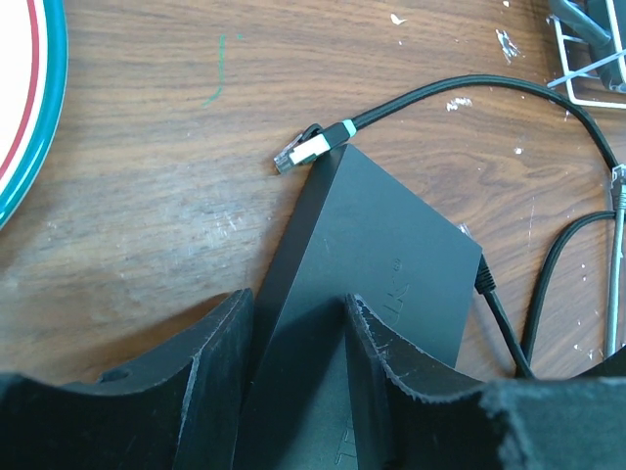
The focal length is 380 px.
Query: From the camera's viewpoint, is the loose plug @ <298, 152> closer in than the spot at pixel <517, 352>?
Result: yes
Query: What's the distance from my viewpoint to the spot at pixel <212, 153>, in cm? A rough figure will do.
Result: I'd say 15 cm.
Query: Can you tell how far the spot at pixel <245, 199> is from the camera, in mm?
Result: 160 mm or so.
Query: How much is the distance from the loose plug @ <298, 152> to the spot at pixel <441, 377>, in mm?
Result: I'd say 115 mm.
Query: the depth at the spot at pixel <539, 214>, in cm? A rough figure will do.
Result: Around 29 cm.
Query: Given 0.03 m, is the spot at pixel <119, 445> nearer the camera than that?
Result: no
